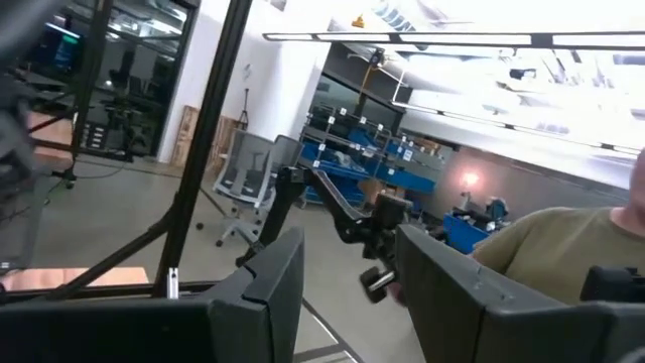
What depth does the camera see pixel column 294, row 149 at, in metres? 4.652 metres
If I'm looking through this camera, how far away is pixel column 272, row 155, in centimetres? 347.2 centimetres
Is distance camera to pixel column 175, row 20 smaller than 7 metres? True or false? true
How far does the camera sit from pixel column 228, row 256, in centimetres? 323.7 centimetres
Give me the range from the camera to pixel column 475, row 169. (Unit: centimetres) 545.6 centimetres
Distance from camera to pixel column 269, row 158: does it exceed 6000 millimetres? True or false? false
